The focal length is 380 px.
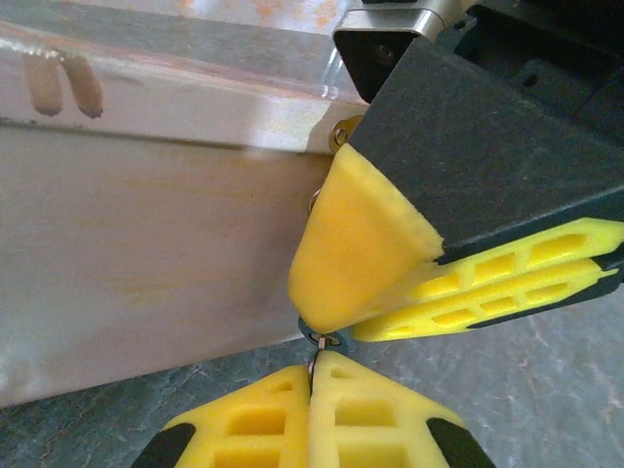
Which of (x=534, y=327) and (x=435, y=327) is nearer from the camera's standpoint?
(x=435, y=327)

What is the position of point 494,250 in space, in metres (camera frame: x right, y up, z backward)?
(0.034, -0.003, -0.069)

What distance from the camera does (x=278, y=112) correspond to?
0.316ft

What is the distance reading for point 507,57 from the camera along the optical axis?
0.091 metres

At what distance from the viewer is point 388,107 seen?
0.087 m

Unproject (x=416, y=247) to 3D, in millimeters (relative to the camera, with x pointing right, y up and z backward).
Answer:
(20, -2, -70)

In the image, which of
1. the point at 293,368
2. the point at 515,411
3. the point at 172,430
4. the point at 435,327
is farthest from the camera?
the point at 515,411

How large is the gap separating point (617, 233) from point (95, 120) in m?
0.100

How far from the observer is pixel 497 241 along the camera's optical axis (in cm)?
6.7

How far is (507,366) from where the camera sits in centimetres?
26.7

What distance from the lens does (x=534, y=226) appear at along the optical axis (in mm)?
65

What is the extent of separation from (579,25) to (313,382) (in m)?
0.092

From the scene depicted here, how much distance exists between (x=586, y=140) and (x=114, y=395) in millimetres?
184

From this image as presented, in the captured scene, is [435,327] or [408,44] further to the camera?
[408,44]

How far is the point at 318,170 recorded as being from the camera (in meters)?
0.112

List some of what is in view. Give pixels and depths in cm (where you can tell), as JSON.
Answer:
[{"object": "key", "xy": [312, 368], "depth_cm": 8.6}, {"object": "padlock", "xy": [343, 340]}]

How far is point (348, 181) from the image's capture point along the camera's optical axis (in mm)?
83

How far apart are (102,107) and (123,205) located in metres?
0.020
